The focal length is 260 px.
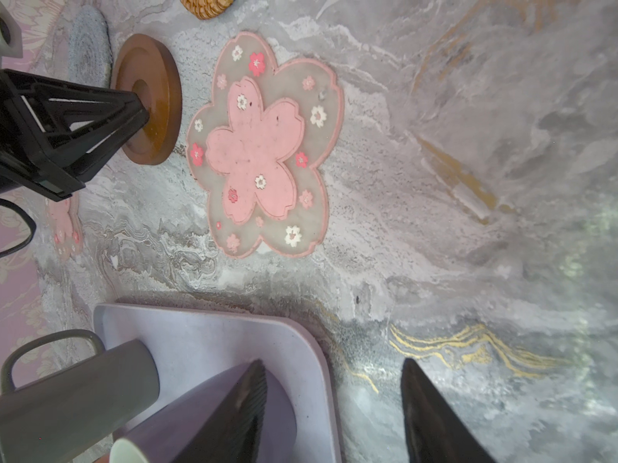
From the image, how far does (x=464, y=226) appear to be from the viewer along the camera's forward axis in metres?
0.122

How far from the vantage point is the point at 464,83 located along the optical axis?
0.114 metres

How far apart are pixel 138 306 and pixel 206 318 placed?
0.105 m

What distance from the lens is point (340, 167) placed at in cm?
15.8

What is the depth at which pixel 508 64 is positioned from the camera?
104 millimetres

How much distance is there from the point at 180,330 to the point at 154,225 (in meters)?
0.106

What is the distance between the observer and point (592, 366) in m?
0.100

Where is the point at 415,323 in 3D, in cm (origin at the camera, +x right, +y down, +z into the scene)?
(6.0, 4.8, 14.2)

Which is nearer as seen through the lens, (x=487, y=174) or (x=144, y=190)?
(x=487, y=174)

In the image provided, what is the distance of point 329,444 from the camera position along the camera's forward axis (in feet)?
0.601

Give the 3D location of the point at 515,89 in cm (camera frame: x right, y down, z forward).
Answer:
(8.9, -5.8, 10.4)

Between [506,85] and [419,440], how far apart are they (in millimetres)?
133

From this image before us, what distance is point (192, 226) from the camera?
25.3cm

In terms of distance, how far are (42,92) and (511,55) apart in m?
0.308

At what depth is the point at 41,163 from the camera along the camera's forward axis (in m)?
0.205

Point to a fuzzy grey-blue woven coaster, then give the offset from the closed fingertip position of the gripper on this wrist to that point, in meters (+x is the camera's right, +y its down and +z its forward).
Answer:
(89, 43), offset (-0.255, -0.249, 0.219)

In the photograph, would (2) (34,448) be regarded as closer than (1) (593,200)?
No

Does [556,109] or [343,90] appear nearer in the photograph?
[556,109]
